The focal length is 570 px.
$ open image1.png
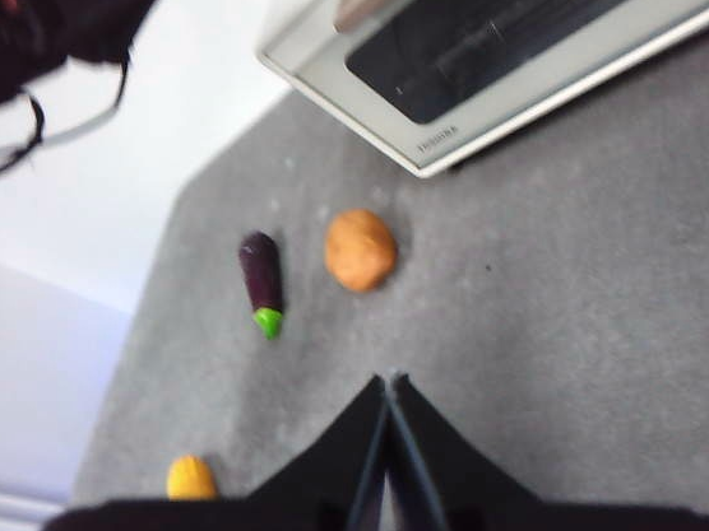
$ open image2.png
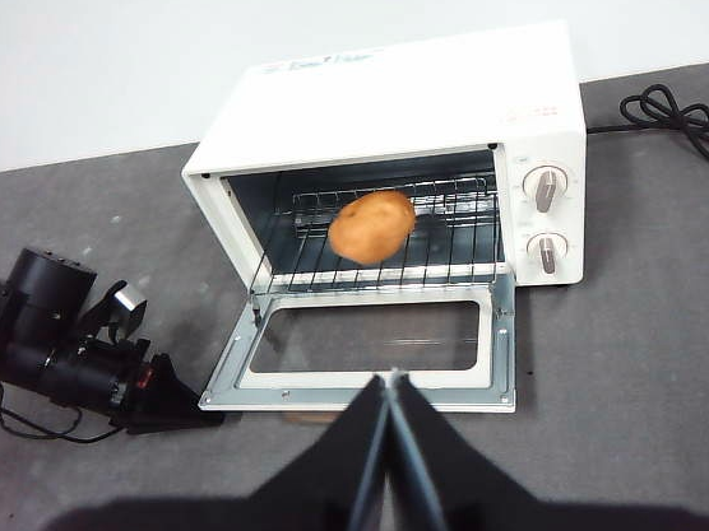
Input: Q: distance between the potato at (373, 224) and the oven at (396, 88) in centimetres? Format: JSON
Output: {"result_cm": 13.6}
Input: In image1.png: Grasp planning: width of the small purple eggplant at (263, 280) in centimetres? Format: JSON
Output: {"result_cm": 3.9}
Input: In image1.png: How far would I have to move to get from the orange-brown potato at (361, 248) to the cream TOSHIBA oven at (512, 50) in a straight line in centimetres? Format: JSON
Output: {"result_cm": 19.7}
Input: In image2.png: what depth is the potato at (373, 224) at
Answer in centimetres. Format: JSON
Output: {"result_cm": 53.5}
